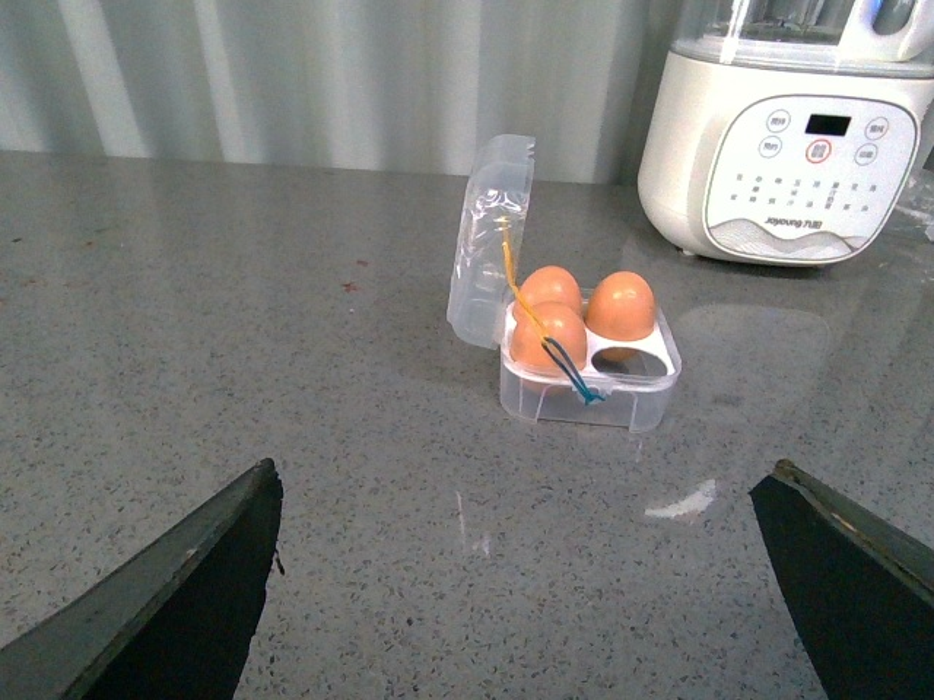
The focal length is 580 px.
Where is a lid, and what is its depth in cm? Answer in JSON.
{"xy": [485, 280], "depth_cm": 32.2}
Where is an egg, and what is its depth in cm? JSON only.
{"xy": [562, 324], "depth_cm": 31.4}
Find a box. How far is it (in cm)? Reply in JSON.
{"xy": [634, 387], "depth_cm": 31.3}
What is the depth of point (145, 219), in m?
0.569
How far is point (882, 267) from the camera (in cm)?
55.4
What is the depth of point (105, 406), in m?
0.324
